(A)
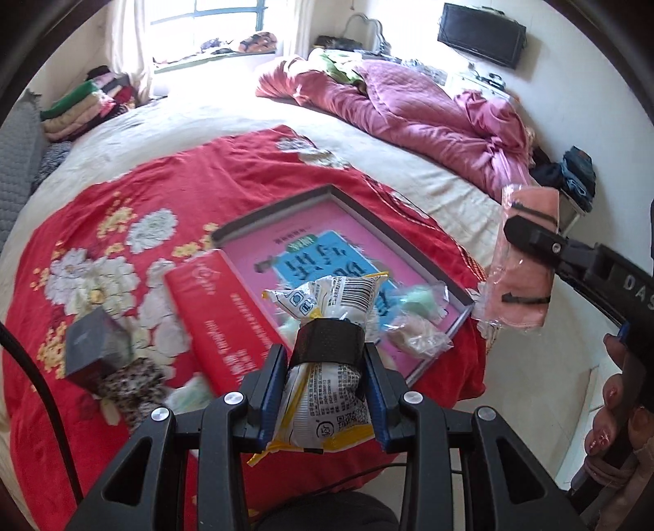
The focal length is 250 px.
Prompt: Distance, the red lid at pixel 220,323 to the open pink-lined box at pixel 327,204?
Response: 294mm

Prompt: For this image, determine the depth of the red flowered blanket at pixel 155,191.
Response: 421mm

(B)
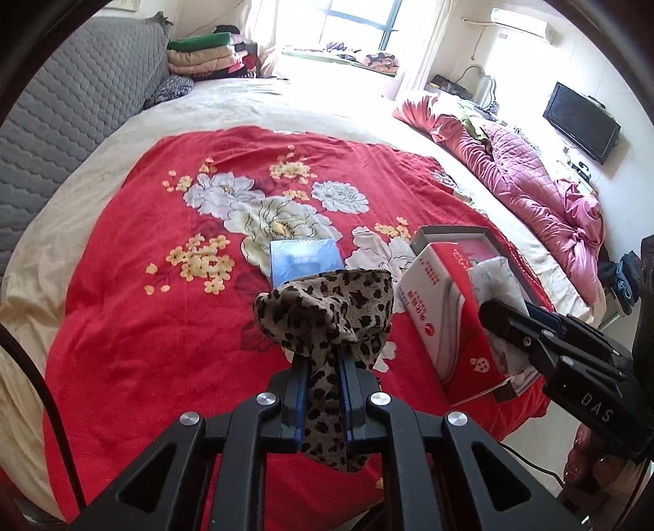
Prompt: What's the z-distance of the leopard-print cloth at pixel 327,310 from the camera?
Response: 98mm

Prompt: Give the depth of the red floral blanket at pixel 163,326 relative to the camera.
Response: 222mm

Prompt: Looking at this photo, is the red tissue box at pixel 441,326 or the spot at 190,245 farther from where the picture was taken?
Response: the spot at 190,245

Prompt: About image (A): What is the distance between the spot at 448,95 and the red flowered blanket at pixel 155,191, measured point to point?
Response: 1132mm

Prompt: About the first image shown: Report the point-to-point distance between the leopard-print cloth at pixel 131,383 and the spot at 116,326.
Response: 82mm

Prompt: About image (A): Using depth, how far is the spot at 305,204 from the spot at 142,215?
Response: 323mm

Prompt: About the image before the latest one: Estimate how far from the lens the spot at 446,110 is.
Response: 632mm

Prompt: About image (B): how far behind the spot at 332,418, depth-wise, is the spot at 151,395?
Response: 82mm

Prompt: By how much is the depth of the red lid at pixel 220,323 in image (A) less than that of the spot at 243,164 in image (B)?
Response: 259mm

